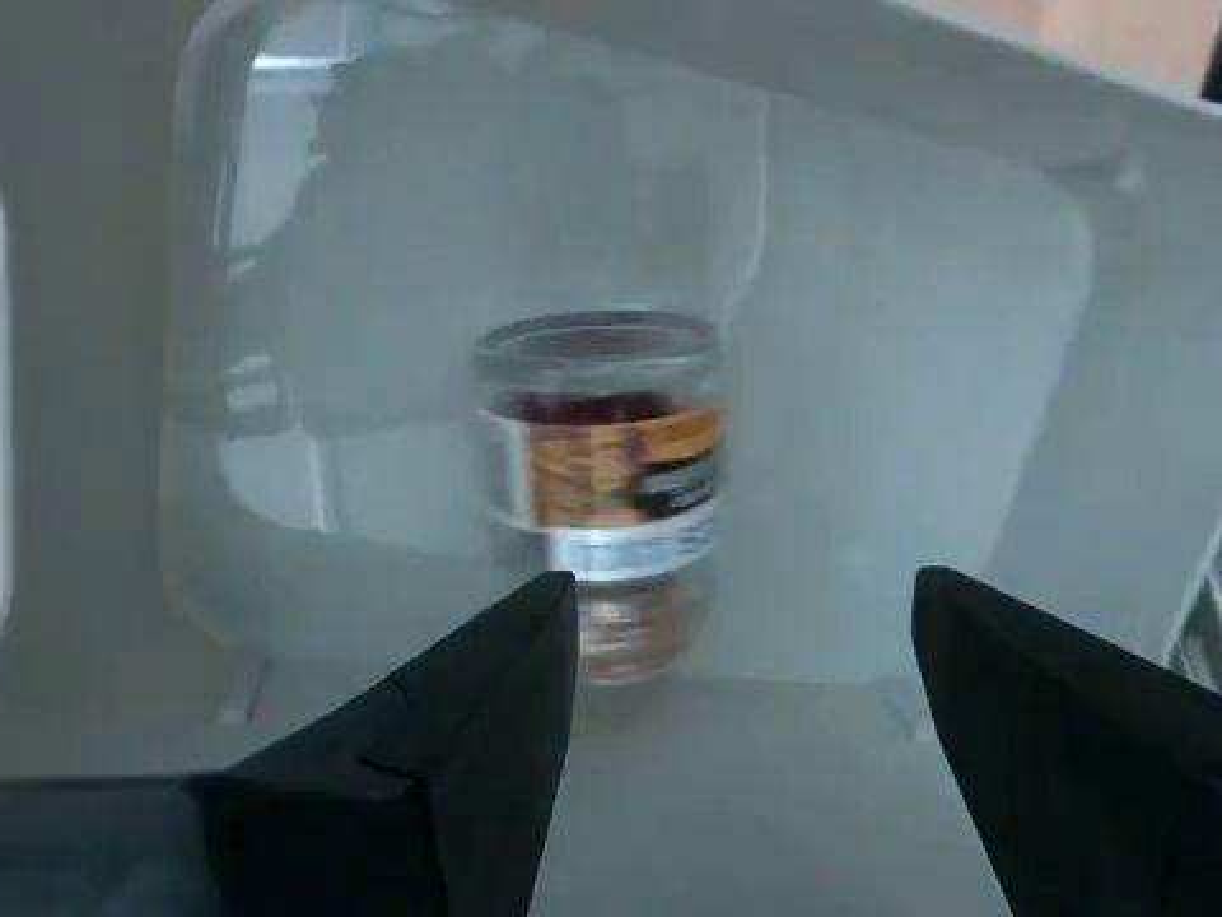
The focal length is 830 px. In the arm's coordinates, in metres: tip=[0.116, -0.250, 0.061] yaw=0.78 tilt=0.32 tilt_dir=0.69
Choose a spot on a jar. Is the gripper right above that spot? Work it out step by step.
Jar: pixel (596, 421)
Where the gripper would land: (626, 473)
Offset right in the picture: about -0.005 m
Offset up in the picture: about 0.009 m
Picture right, in the arm's axes = (cos(yaw), sin(yaw)) = (cos(0.78), sin(0.78)) = (0.711, 0.703)
Picture up, in the arm's axes = (-sin(yaw), cos(yaw)) = (-0.703, 0.711)
Move = offset right * picture right + offset up * picture up = -0.005 * (0.711, 0.703) + 0.009 * (-0.703, 0.711) = (-0.010, 0.003) m
New position = tip + move = (0.116, -0.250) + (-0.010, 0.003) = (0.106, -0.247) m
Distance to move = sqrt((-0.010)^2 + 0.003^2) = 0.010 m
Lined up (within 0.02 m)? 0.010 < 0.02, so yes
